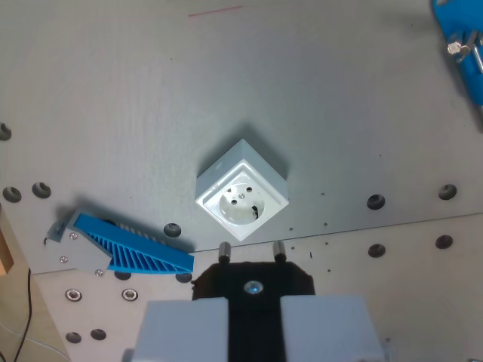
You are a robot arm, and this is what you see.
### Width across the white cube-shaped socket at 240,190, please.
7.3 cm.

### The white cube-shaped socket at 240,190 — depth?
41.4 cm.

